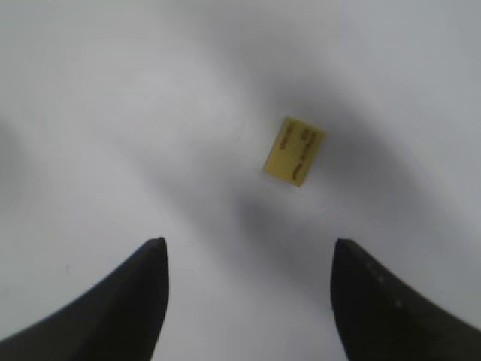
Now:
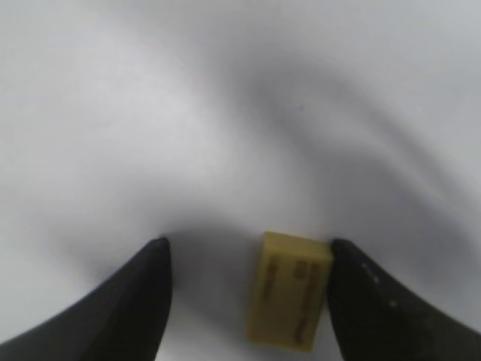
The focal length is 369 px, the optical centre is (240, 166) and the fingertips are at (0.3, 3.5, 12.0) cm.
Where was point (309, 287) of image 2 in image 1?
[307, 146]
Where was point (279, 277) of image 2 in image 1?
[292, 136]
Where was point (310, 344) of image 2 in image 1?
[300, 181]
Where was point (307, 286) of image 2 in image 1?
[306, 145]
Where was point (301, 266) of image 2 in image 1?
[305, 132]
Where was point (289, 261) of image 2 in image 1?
[300, 128]
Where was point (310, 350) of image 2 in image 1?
[300, 185]
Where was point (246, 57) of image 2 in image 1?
out of view
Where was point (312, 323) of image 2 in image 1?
[305, 168]
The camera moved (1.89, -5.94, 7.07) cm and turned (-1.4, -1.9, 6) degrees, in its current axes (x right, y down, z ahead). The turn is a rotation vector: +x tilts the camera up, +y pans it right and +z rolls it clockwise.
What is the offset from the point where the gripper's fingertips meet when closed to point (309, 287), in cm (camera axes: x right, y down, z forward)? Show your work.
Match in image 1: (307, 146)
Lens distortion: small
Without the rotation = (307, 146) rotated by (1.4, 1.9, -6) degrees = (317, 129)
Shift in y = 129 − 287 = -158 px
Pixels from centre = 129 − 166 = -37 px
Depth = (focal length × move down − pixels from centre × move ahead) / shift = (369 × (-5.94) − (-37) × 7.07) / (-158) = (-2191.86 − (-261.59)) / (-158) = -1930.27 / (-158) = 12.2 cm
Right of the camera = (x − centre x) × depth / focal length = (309 − 240) × 12.2 / 369 = 2.3 cm
Down from the camera = (y − centre y) × depth / focal length = (287 − 166) × 12.2 / 369 = 4.0 cm
From the fingertips = (right, down, depth) − fingertips = (2.3, 4.0, 12.2) − (0.3, 3.5, 12.0) = (2.0, 0.5, 0.2) cm
Is that point where the fingertips would close? yes
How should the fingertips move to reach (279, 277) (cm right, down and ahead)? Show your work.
Match in image 1: (292, 136)
Lens distortion: small
Without the rotation = (292, 136) rotated by (1.4, 1.9, -6) degrees = (301, 121)
Shift in y = 121 − 277 = -156 px
Pixels from centre = 121 − 166 = -45 px
Depth = (focal length × move down − pixels from centre × move ahead) / shift = (369 × (-5.94) − (-45) × 7.07) / (-156) = (-2191.86 − (-318.15)) / (-156) = -1873.71 / (-156) = 12.0 cm
Right of the camera = (x − centre x) × depth / focal length = (279 − 240) × 12.0 / 369 = 1.3 cm
Down from the camera = (y − centre y) × depth / focal length = (277 − 166) × 12.0 / 369 = 3.6 cm
From the fingertips = (right, down, depth) − fingertips = (1.3, 3.6, 12.0) − (0.3, 3.5, 12.0) = (1.0, 0.1, 0.0) cm
Is that point where the fingertips would close? yes
